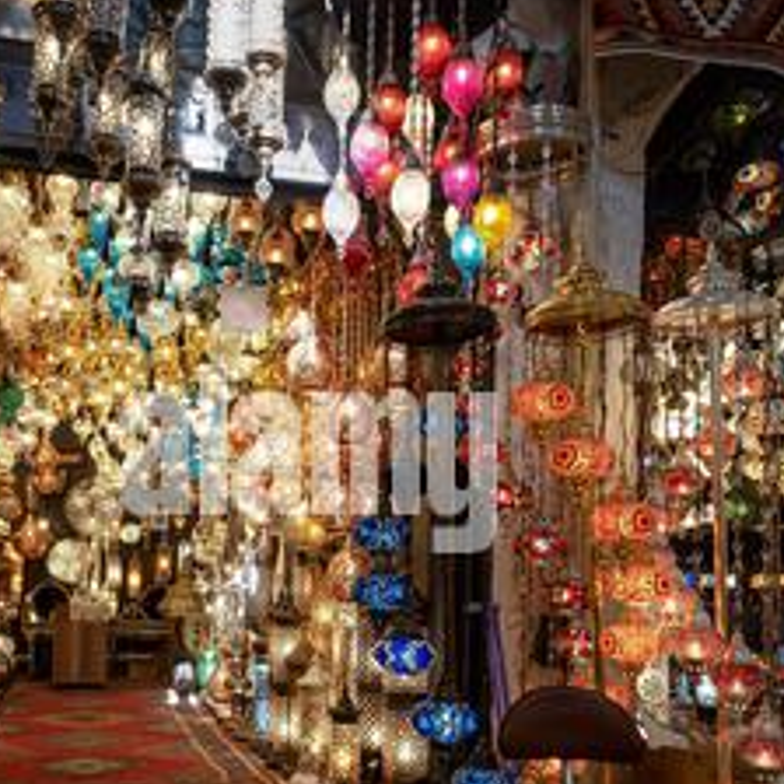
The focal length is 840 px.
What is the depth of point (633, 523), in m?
3.188
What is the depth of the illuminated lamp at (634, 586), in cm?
317.8
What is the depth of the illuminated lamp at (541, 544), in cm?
351.0
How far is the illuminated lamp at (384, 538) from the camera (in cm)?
349.4
